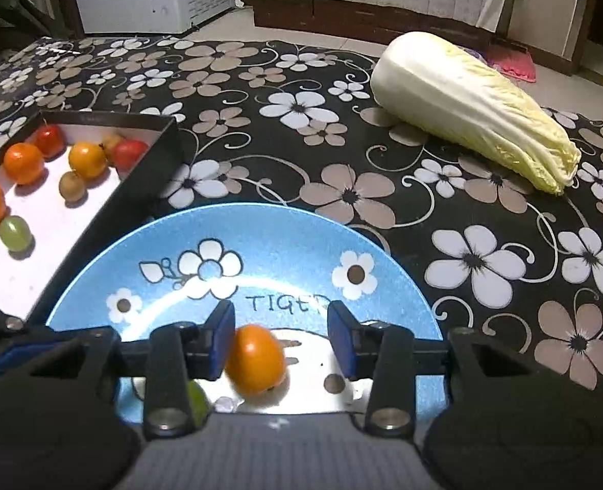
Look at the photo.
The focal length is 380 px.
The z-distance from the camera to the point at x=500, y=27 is 57.8 in.
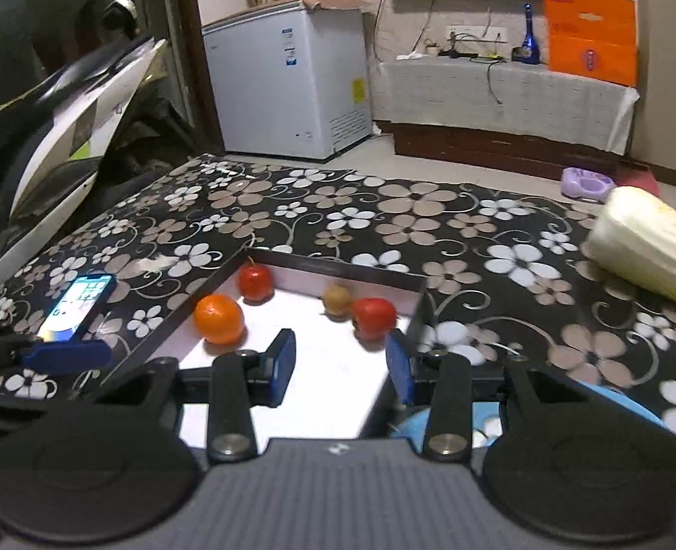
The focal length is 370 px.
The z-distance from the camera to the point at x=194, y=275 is 15.3 in.
